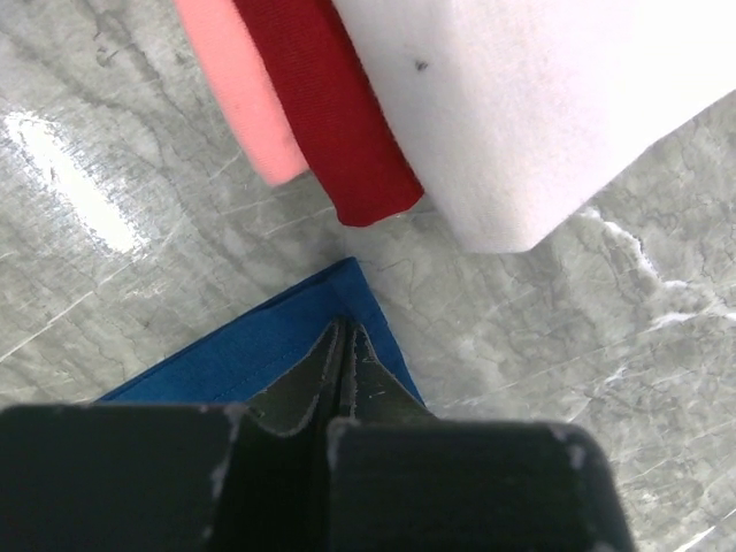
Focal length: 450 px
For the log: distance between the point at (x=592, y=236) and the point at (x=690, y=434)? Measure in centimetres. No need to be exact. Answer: 12 cm
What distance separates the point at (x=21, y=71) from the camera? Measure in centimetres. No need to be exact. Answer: 12 cm
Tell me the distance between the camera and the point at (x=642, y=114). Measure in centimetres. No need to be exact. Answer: 9 cm
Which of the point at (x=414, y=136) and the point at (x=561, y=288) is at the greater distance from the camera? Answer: the point at (x=561, y=288)
